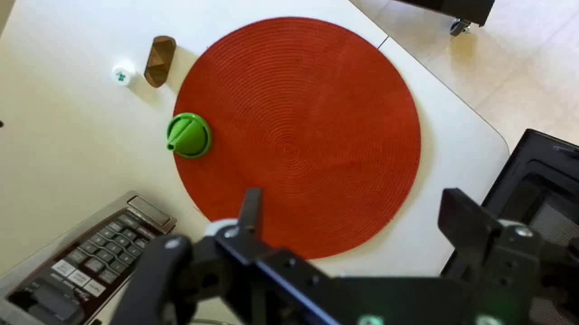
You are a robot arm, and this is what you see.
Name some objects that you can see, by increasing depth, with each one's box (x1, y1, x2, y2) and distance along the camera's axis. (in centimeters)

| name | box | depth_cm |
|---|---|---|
| brown wooden block | [144, 36, 176, 88] | 45.8 |
| green plastic funnel | [167, 113, 212, 158] | 46.6 |
| white bottle cap | [111, 61, 135, 86] | 47.9 |
| red round placemat | [174, 18, 420, 259] | 48.2 |

